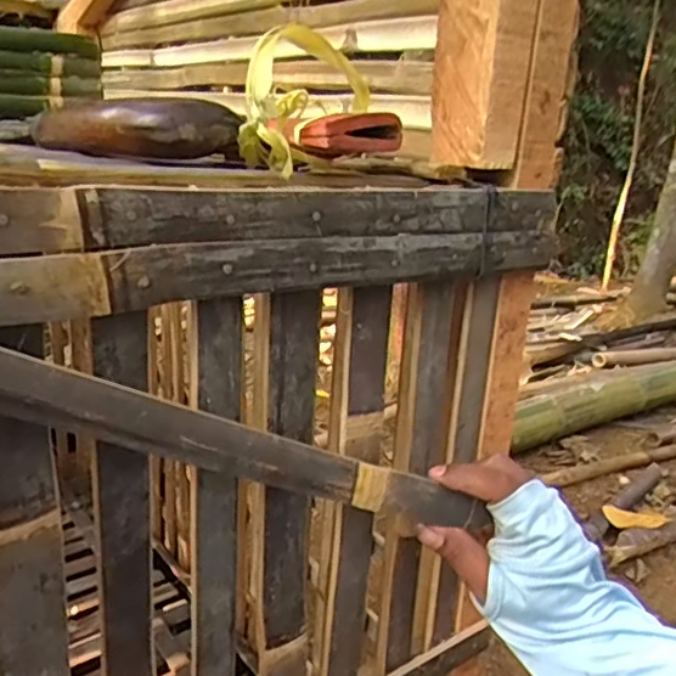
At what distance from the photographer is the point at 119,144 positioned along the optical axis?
1.157ft

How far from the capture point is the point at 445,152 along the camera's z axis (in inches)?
17.13

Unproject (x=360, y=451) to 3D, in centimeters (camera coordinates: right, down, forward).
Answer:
(1.3, 6.8, 41.0)

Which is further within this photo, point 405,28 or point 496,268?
point 405,28

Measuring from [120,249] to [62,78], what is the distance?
0.914 m

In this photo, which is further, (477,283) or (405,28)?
(405,28)

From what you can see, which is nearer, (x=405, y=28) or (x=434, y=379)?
(x=434, y=379)

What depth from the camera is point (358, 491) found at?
1.268 feet

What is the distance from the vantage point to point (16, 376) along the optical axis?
0.274 m

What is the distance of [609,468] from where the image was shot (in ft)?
6.476

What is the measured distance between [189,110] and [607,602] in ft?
1.247

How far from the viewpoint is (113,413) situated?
0.300m

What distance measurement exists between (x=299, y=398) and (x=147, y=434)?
9.3cm

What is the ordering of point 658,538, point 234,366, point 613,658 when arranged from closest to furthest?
point 234,366, point 613,658, point 658,538

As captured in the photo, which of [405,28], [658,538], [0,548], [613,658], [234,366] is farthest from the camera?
[658,538]

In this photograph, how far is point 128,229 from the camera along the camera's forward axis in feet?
0.951

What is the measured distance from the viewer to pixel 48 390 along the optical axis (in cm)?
28.2

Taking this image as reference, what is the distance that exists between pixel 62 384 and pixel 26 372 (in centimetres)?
1.5

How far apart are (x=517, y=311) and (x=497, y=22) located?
0.600 ft

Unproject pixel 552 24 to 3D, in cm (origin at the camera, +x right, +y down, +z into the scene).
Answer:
(13.1, -19.2, 41.9)

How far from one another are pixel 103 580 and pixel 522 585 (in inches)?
9.46

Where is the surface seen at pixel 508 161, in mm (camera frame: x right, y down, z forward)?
(106, -110, 426)

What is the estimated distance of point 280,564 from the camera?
1.317 ft
